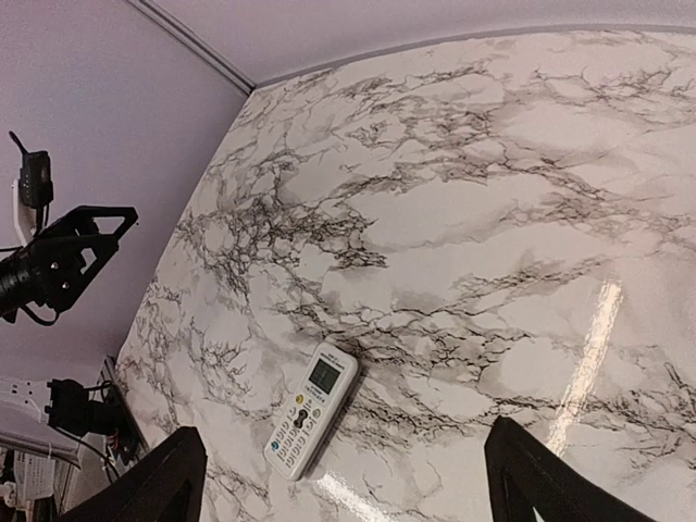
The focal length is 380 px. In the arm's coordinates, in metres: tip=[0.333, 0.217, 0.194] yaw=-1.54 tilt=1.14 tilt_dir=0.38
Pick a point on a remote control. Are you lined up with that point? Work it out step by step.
Remote control: pixel (310, 410)
Where the gripper would land, going straight down: (505, 444)
Error right in the image ≈ -0.159 m
Error up in the image ≈ 0.044 m
Image right, in the arm's axes = (cos(yaw), sin(yaw)) = (cos(-1.54), sin(-1.54)) = (0.031, -1.000)
Image up, in the arm's axes = (-sin(yaw), cos(yaw)) = (1.000, 0.031)
Move = error right × image right + error up × image up = -0.159 × (0.031, -1.000) + 0.044 × (1.000, 0.031) = (0.039, 0.160) m
New position = tip + move = (0.333, 0.217) + (0.039, 0.160) = (0.372, 0.377) m
Distance to move = √(0.039² + 0.160²) = 0.165 m
Lined up (within 0.02 m)? 0.165 ≥ 0.02, so no
